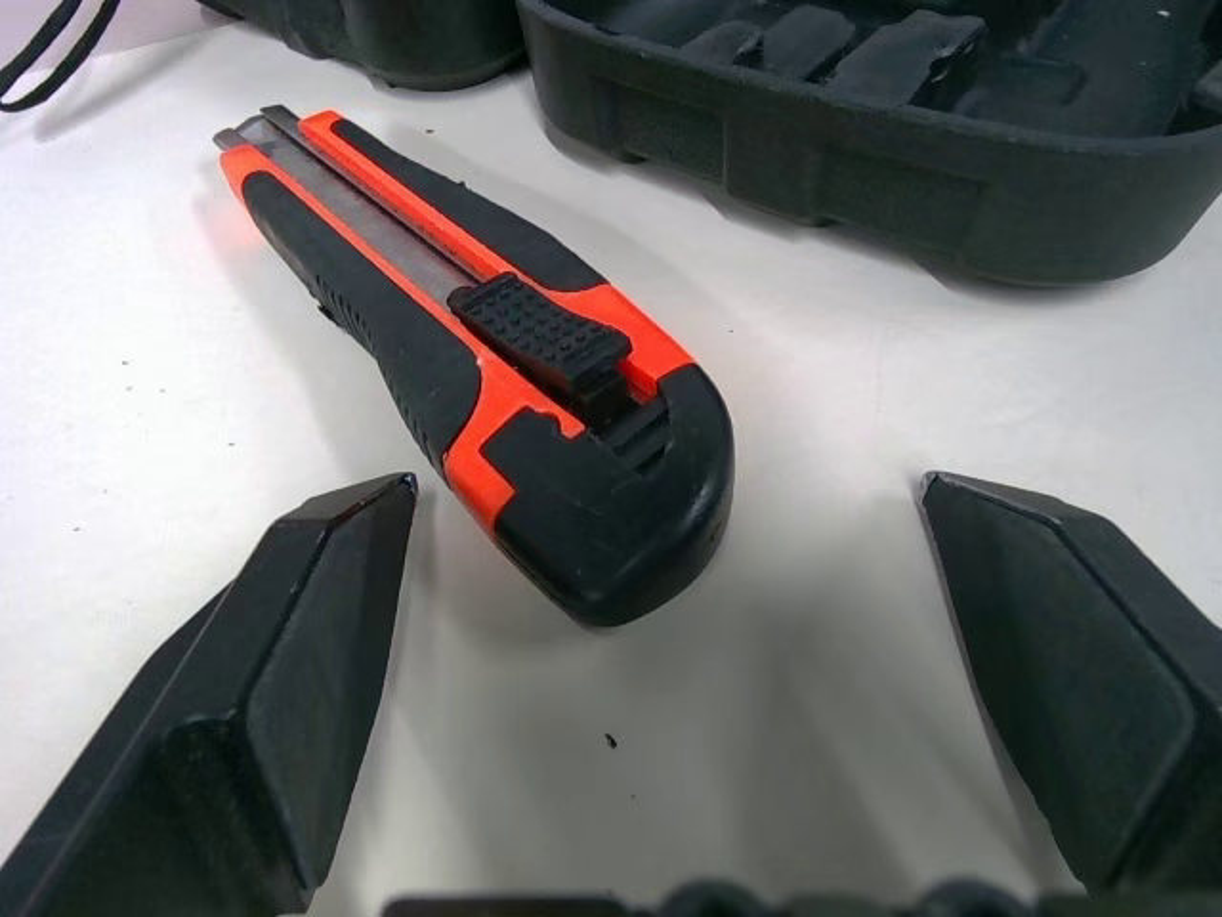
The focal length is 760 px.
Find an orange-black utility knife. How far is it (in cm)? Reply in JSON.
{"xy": [575, 428], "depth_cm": 9.9}
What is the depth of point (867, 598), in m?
0.098
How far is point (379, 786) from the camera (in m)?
0.090
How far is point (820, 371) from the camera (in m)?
0.121
